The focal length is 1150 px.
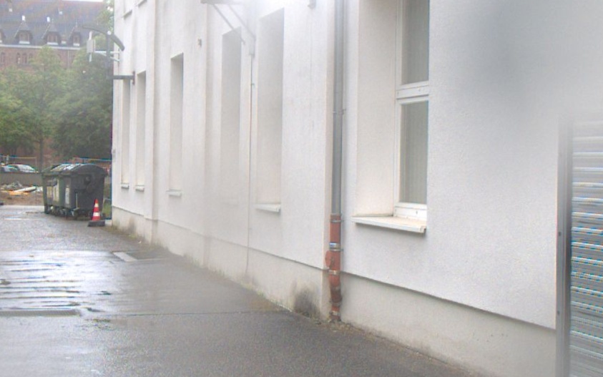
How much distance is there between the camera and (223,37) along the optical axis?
16.6 metres

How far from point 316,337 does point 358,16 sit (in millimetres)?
3107

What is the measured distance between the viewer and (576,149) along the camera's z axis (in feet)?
25.6

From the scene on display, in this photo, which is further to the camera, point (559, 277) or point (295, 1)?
point (295, 1)

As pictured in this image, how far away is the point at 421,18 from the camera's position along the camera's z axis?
38.7ft

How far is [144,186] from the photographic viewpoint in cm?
2332

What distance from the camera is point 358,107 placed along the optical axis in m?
11.6

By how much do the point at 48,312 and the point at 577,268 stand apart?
6821 mm

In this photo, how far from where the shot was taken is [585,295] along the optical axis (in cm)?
770

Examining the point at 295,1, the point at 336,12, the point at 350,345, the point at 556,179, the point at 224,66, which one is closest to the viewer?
the point at 556,179

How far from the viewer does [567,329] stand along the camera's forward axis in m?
7.84

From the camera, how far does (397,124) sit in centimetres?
1169

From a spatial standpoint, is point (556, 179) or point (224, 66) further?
point (224, 66)

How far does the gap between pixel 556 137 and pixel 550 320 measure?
46.4 inches

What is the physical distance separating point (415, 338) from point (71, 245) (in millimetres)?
12211

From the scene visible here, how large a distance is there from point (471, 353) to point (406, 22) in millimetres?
3680

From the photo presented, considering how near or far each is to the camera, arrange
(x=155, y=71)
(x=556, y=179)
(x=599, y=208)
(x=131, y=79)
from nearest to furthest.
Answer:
1. (x=599, y=208)
2. (x=556, y=179)
3. (x=155, y=71)
4. (x=131, y=79)

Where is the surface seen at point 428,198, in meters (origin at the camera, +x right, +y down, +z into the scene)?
(1.26, 0.09, 11.76)

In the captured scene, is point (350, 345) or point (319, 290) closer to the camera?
point (350, 345)

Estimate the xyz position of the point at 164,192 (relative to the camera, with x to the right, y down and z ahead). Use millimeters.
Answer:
(-2500, 78, 20978)

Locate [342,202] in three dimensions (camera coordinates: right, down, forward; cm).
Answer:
(41, 13, 1189)

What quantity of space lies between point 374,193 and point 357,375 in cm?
305

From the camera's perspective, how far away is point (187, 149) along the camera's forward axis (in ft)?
62.5
